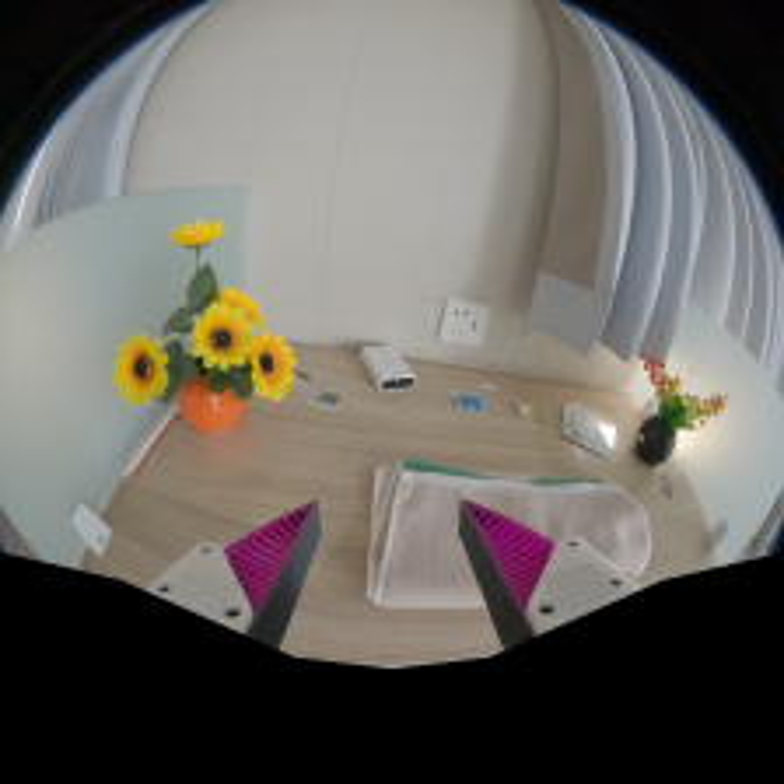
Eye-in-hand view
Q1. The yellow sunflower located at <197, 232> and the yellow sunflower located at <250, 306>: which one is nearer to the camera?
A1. I'd say the yellow sunflower located at <197, 232>.

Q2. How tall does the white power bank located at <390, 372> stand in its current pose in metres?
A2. I'd say 0.029 metres.

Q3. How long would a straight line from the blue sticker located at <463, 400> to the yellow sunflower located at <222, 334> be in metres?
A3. Straight line: 0.403 metres.

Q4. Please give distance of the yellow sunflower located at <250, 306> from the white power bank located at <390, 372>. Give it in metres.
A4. Roughly 0.261 metres.

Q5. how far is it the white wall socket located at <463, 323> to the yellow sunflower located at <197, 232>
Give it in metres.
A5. About 0.486 metres.

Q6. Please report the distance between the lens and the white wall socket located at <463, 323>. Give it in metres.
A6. 0.580 metres or so.

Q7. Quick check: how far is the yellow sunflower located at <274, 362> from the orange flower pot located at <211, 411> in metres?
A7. Roughly 0.115 metres.

